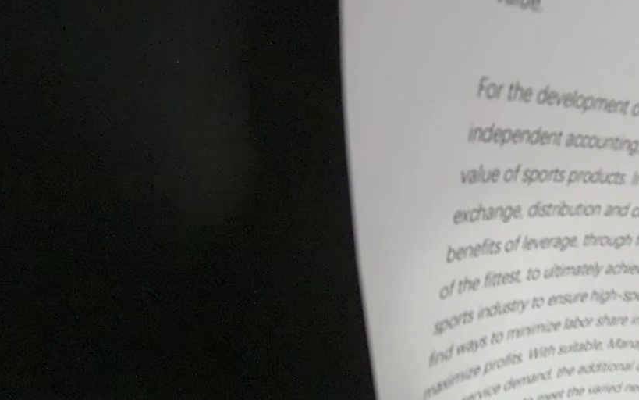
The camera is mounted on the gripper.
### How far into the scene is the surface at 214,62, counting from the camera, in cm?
6.6 centimeters

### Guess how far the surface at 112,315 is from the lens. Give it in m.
0.074 meters

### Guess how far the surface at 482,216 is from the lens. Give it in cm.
8.4 centimeters

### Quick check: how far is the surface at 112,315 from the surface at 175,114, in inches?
1.0 inches

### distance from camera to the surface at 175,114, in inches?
2.6 inches

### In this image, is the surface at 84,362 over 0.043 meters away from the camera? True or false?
True

